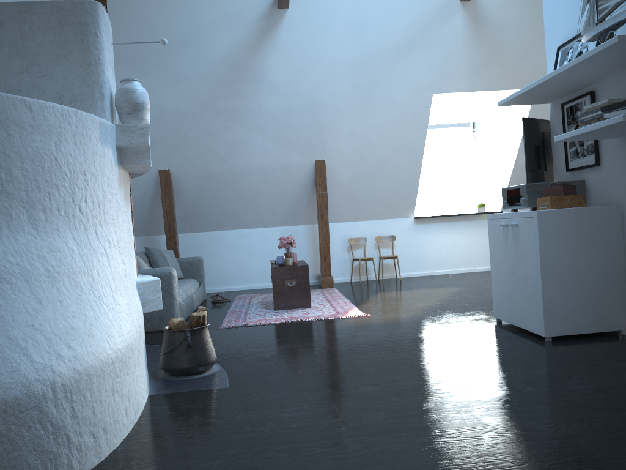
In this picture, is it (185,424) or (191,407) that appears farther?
(191,407)

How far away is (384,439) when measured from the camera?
229 cm

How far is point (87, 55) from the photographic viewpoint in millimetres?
3110

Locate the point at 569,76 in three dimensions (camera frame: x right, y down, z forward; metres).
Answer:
(1.76, -1.09, 3.73)

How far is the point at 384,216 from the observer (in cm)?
865

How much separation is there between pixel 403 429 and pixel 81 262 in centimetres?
168

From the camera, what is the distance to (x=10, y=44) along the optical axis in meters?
3.06

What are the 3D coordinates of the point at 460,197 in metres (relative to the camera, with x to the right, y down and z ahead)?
(6.74, -1.70, 24.86)

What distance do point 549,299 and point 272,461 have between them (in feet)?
8.10

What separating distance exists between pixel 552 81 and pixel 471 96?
393 cm

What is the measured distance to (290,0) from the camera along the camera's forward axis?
6.31 meters

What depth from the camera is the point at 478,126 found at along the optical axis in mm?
14706

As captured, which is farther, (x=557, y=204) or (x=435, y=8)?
(x=435, y=8)

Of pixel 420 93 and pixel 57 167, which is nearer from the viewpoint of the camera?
pixel 57 167

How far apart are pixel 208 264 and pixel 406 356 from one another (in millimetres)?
5336

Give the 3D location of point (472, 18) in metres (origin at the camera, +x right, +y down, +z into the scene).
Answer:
(1.97, -2.66, 6.68)

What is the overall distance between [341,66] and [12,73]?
14.9ft

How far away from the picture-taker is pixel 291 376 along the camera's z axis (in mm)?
3377

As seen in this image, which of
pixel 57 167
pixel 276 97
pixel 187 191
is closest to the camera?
pixel 57 167

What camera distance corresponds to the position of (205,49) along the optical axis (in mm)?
6581

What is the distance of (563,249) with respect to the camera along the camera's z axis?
12.4 feet

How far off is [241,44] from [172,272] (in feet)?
9.88

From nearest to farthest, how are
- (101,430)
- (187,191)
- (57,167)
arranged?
1. (101,430)
2. (57,167)
3. (187,191)
